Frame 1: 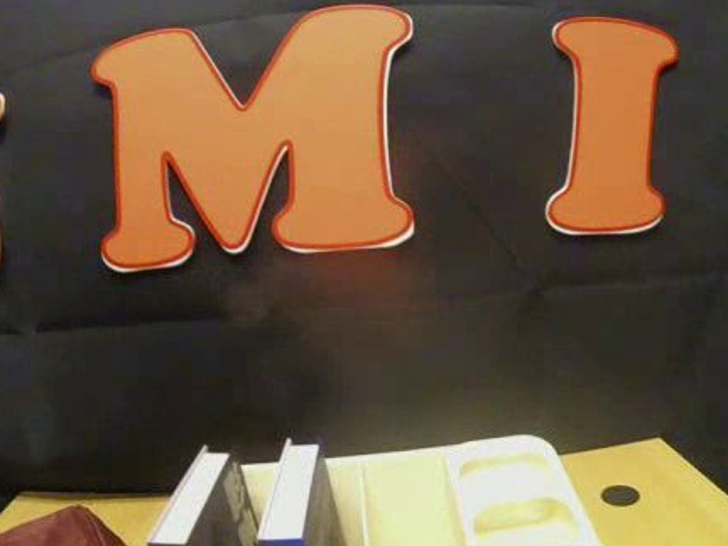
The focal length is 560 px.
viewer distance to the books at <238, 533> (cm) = 39.8
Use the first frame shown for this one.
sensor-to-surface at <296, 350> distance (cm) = 68.4
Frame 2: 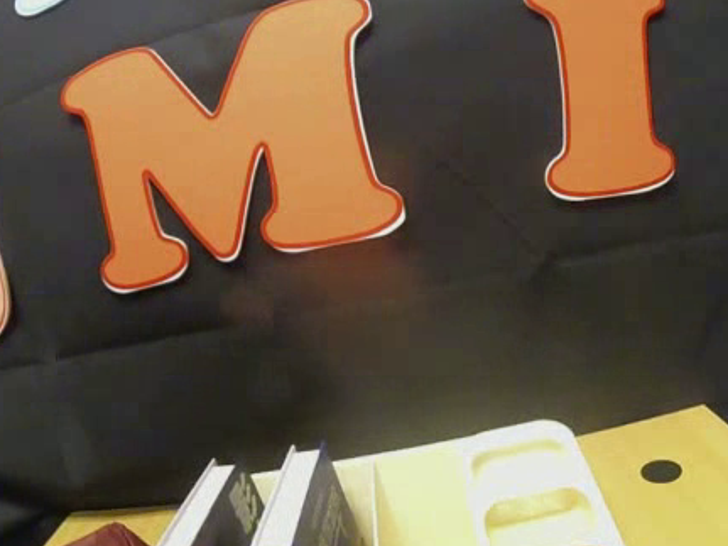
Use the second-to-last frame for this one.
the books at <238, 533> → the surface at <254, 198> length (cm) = 38.9
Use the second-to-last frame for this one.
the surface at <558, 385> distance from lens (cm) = 70.9
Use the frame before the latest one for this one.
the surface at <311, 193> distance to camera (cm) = 60.7
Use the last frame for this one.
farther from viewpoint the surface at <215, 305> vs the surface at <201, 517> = surface at <215, 305>
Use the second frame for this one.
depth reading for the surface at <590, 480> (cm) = 37.7
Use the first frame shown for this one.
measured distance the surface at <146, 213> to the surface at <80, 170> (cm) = 11.5
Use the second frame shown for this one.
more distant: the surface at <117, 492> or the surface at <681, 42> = surface at <117, 492>
